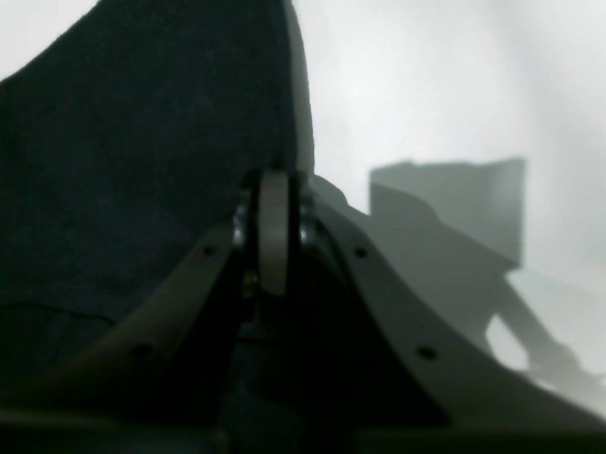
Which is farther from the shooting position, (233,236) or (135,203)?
(135,203)

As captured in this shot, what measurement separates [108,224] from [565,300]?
6.83 inches

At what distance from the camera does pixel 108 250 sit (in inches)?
5.91

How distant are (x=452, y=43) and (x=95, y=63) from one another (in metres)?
0.132

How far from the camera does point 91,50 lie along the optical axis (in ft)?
0.434

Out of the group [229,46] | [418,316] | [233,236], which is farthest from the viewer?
[229,46]

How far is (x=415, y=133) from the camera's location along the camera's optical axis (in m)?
0.115

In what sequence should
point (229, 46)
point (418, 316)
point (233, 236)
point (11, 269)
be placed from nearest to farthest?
1. point (418, 316)
2. point (233, 236)
3. point (229, 46)
4. point (11, 269)

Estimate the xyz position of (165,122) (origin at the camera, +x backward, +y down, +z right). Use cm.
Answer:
(-13.1, -4.1, -5.4)

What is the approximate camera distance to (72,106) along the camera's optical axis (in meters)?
0.140

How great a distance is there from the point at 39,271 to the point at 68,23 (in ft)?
0.373

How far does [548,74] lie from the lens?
0.103 m

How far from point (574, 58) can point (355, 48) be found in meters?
0.062

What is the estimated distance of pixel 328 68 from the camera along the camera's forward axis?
0.118 m

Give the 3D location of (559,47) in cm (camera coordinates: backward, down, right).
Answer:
(-10.1, -5.1, 7.2)

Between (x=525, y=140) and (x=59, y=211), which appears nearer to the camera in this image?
(x=525, y=140)

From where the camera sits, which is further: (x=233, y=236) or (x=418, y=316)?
(x=233, y=236)

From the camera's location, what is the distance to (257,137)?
0.123 m

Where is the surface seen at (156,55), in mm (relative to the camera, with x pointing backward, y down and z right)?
(-126, -64, -55)

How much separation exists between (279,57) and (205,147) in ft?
0.137

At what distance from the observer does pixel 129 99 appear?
0.437ft

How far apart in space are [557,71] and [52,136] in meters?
0.187

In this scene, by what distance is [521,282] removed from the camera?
0.116 m
